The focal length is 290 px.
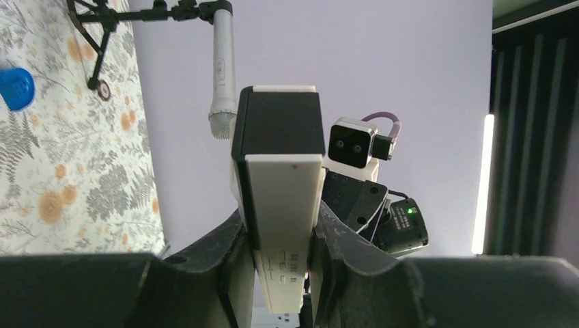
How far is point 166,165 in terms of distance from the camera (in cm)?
80.8

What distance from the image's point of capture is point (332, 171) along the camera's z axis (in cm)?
29.6

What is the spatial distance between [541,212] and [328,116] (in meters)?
1.98

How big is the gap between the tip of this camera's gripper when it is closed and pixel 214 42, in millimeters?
403

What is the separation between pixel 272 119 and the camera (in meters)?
0.08

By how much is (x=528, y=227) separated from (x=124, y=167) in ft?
8.24

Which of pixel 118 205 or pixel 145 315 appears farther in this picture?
pixel 118 205

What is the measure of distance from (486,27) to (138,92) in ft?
3.03

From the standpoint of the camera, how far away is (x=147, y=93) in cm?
76.7

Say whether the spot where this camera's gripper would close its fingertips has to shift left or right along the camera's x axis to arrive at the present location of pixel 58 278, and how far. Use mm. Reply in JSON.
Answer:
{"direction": "left", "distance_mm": 24}

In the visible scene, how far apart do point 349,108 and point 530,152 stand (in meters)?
1.91

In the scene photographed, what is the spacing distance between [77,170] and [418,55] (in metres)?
0.82

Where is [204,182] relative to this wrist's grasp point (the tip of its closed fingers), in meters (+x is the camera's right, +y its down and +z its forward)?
(-0.241, 0.025, 0.678)

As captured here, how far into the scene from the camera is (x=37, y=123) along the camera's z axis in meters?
0.40

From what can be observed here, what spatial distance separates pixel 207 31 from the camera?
2.468ft

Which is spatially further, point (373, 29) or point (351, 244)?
point (373, 29)

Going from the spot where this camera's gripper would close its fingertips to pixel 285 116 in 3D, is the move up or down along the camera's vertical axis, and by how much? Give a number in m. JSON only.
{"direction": "up", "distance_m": 0.033}

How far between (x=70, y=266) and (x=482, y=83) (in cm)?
98.4

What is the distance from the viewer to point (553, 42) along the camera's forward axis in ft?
5.92

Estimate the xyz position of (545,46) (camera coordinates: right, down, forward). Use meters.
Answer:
(1.623, -0.765, 1.850)

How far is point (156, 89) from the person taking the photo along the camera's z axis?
30.21 inches

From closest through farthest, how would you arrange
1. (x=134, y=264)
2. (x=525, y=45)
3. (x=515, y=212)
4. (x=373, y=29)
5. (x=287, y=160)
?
(x=134, y=264)
(x=287, y=160)
(x=373, y=29)
(x=525, y=45)
(x=515, y=212)

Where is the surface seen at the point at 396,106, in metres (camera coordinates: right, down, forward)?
(0.293, -0.167, 0.815)

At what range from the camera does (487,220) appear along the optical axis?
2.46 meters

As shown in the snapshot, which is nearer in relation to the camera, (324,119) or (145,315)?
(145,315)

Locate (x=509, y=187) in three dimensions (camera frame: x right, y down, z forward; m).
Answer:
(1.656, 0.155, 2.198)

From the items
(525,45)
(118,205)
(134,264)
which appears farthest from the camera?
(525,45)
